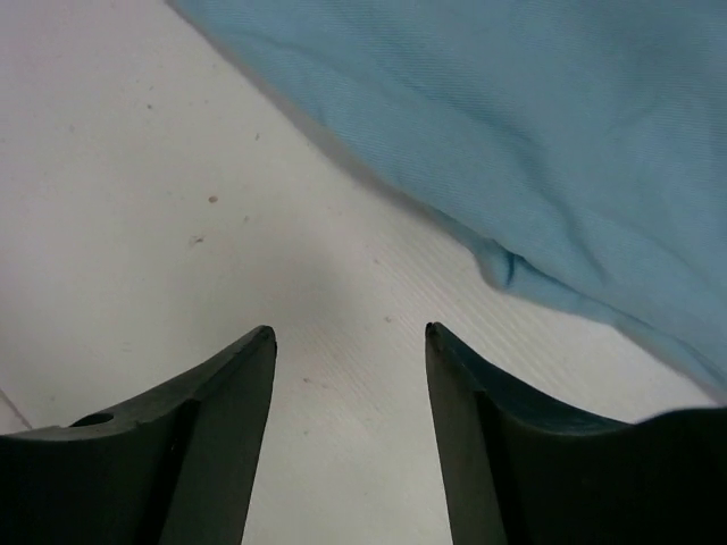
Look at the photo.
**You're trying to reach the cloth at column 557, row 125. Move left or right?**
The answer is right.

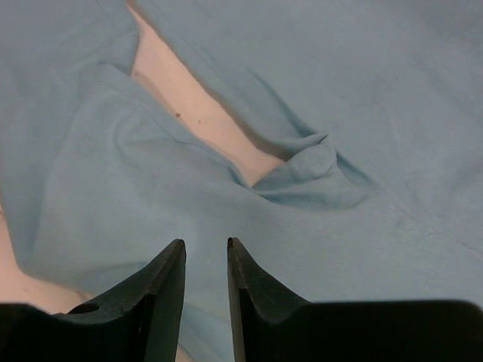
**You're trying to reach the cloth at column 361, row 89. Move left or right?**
The answer is right.

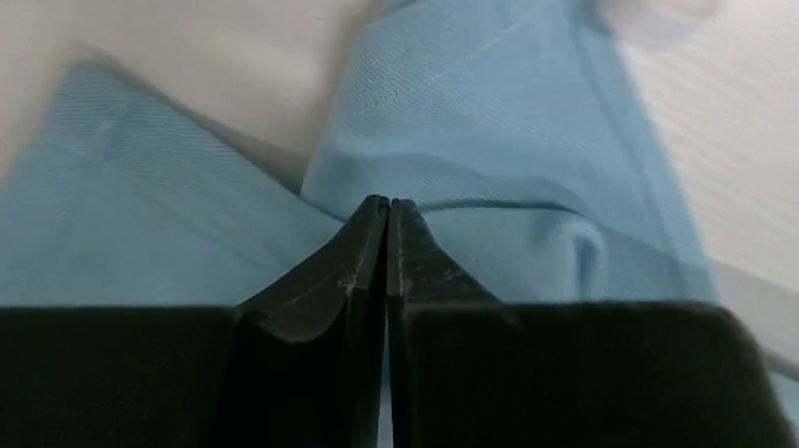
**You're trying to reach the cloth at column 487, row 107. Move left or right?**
The answer is right.

